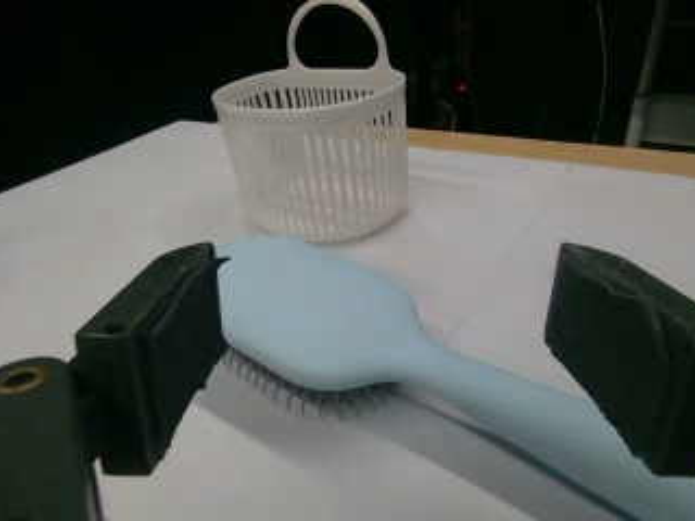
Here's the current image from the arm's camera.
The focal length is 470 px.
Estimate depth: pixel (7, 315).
~29.5 cm
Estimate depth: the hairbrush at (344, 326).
~18.9 cm
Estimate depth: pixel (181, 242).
~34.8 cm
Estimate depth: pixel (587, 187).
~33.5 cm
